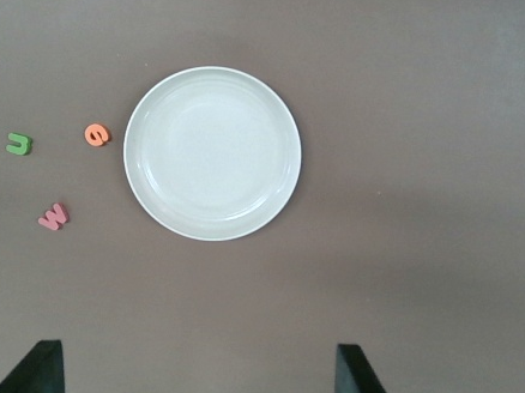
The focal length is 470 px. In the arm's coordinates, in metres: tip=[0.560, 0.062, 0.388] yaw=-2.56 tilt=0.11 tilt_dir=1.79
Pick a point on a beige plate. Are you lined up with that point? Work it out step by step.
Beige plate: at (213, 152)
Going straight down, the gripper lands at: (235, 163)
Gap right in the picture ≈ -0.025 m
Gap up in the picture ≈ 0.013 m
Picture right, in the arm's axes = (cos(yaw), sin(yaw)) = (cos(-2.56), sin(-2.56)) = (-0.836, -0.549)
Picture up, in the arm's axes = (-sin(yaw), cos(yaw)) = (0.549, -0.836)
Move = gap right × picture right + gap up × picture up = -0.025 × (-0.836, -0.549) + 0.013 × (0.549, -0.836) = (0.028, 0.003) m
Target = tip + move = (0.560, 0.062) + (0.028, 0.003) = (0.588, 0.065) m
Distance to move = √(0.028² + 0.003²) = 0.028 m
Lined up (within 0.02 m)? 0.028 ≥ 0.02, so no
